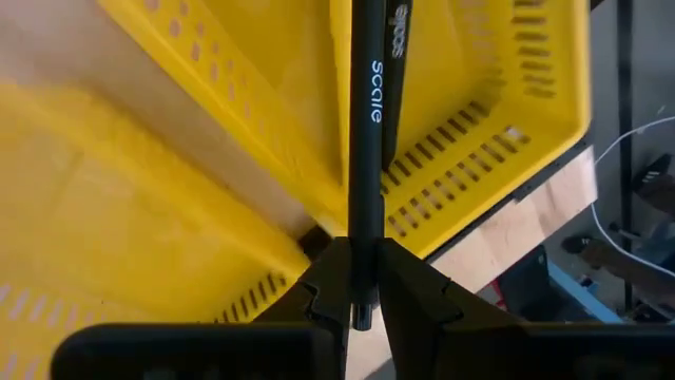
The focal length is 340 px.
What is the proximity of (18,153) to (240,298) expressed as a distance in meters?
0.119

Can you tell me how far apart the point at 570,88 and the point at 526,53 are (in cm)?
2.1

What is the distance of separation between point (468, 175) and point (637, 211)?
2.614 metres

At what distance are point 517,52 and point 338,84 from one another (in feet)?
0.243

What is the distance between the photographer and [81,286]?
0.161 metres

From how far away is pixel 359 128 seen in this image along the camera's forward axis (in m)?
0.097

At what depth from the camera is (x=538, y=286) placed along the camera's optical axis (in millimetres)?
1897

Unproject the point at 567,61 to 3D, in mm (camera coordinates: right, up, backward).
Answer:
(85, 47, -124)

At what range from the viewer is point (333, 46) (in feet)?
0.460

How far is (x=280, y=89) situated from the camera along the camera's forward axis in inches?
5.64

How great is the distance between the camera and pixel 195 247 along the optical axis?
0.559 ft

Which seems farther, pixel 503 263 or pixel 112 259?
pixel 503 263

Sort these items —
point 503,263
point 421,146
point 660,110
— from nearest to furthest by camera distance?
1. point 421,146
2. point 503,263
3. point 660,110

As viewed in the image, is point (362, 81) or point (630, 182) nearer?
point (362, 81)

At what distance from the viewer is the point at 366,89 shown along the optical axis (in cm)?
9.5

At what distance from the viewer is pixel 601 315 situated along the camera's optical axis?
153.4cm

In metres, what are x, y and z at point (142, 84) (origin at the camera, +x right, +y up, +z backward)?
(-0.072, 0.040, -0.127)

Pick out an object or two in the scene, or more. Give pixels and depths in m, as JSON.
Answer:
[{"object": "yellow bin", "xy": [475, 95], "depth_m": 0.173}, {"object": "black pen", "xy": [364, 127], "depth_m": 0.096}]
